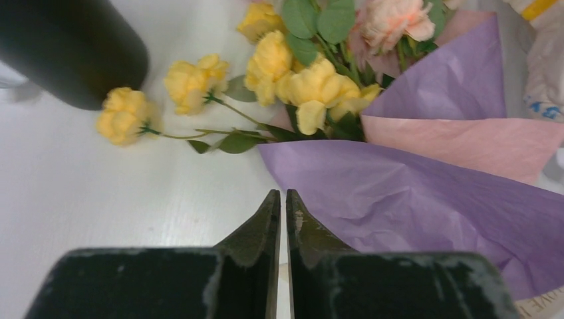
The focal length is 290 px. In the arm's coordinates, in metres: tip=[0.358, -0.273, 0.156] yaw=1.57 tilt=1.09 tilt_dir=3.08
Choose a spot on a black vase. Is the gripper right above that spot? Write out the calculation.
Black vase: at (71, 44)
Where the gripper would land: (268, 207)
Error right in the picture ≈ -0.146 m
Error up in the picture ≈ 0.111 m
Picture right, in the arm's axes = (cos(yaw), sin(yaw)) = (cos(1.57), sin(1.57)) = (0.001, 1.000)
Picture up, in the arm's axes = (-sin(yaw), cos(yaw)) = (-1.000, 0.001)
Move = error right · picture right + error up · picture up = -0.146 · (0.001, 1.000) + 0.111 · (-1.000, 0.001) = (-0.111, -0.146) m
New position = tip + move = (0.358, -0.273) + (-0.111, -0.146) = (0.247, -0.419) m
Length of the move = √((-0.111)² + (-0.146)²) = 0.183 m
Lined up (within 0.02 m)? 0.183 ≥ 0.02, so no
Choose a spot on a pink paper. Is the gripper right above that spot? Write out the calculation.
Pink paper: at (504, 147)
Where the gripper would land: (268, 207)
Error right in the picture ≈ 0.190 m
Error up in the picture ≈ 0.044 m
Picture right, in the arm's axes = (cos(yaw), sin(yaw)) = (cos(1.57), sin(1.57)) = (0.001, 1.000)
Picture up, in the arm's axes = (-sin(yaw), cos(yaw)) = (-1.000, 0.001)
Move = error right · picture right + error up · picture up = 0.190 · (0.001, 1.000) + 0.044 · (-1.000, 0.001) = (-0.044, 0.190) m
New position = tip + move = (0.358, -0.273) + (-0.044, 0.190) = (0.314, -0.083) m
Length of the move = √((-0.044)² + 0.190²) = 0.195 m
Lined up (within 0.02 m)? 0.195 ≥ 0.02, so no
